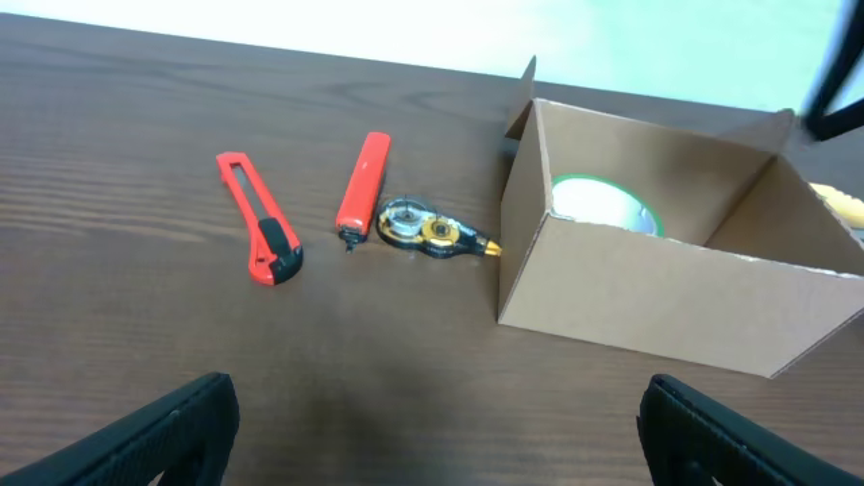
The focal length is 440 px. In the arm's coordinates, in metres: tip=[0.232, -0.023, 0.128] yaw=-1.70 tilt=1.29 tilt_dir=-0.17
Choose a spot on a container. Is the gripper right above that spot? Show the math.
Container: at (648, 292)
Going straight down, the gripper lands: below the image
Error right in the image: about 0.137 m
Error up in the image: about 0.120 m
Image right, in the arm's axes = (cos(yaw), sin(yaw)) = (cos(-1.70), sin(-1.70)) = (-0.129, -0.992)
Image up, in the arm's axes = (-sin(yaw), cos(yaw)) = (0.992, -0.129)
Move = error right * image right + error up * image up = 0.137 * (-0.129, -0.992) + 0.120 * (0.992, -0.129) = (0.101, -0.151) m
Target = tip + move = (0.232, -0.023) + (0.101, -0.151) = (0.333, -0.174) m
Length of the move = sqrt(0.101^2 + (-0.151)^2) = 0.182 m
Lined up (within 0.02 m)? 0.182 >= 0.02, so no
